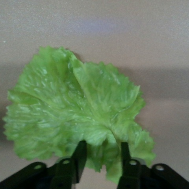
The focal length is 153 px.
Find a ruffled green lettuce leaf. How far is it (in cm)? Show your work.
Location: (77, 114)
Endpoints: (7, 93), (145, 130)
Apparent span = sqrt((145 - 7)^2 + (130 - 93)^2) = 143 px
Physical span: about 13.6 cm
Distance from the camera = focal length * physical span / apparent span = 153 * 13.6 / 143 = 14.6 cm
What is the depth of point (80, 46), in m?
0.137
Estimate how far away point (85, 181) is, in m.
0.179
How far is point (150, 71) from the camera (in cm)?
14.5
